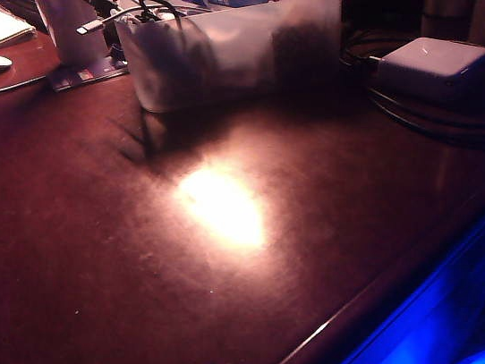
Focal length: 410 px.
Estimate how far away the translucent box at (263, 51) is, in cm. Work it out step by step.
Real span: about 21.1 cm
Edge pixels: (129, 64), (339, 45)
Span in the image = sqrt((339 - 129)^2 + (64 - 45)^2) = 211 px
Distance from the camera = focal length * real span / span in the image = 410 * 21.1 / 211 = 41.0 cm
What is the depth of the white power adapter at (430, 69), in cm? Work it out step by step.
Real span: about 8.6 cm
Edge pixels: (380, 60), (475, 77)
Span in the image = sqrt((475 - 380)^2 + (77 - 60)^2) = 97 px
Distance from the camera = focal length * real span / span in the image = 410 * 8.6 / 97 = 36.4 cm
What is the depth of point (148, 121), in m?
0.41
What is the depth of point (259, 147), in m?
0.35
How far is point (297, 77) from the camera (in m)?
0.42
